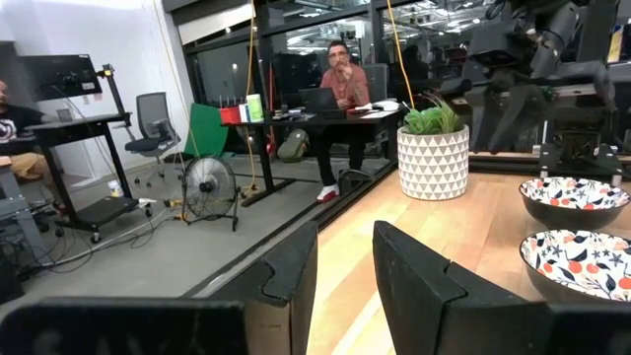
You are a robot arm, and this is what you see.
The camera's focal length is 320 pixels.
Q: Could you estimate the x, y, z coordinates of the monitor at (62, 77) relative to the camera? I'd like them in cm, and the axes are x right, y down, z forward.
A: (-210.9, -85.7, 260.4)
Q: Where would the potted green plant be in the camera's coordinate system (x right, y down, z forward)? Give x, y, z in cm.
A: (20.3, -7.9, 56.6)
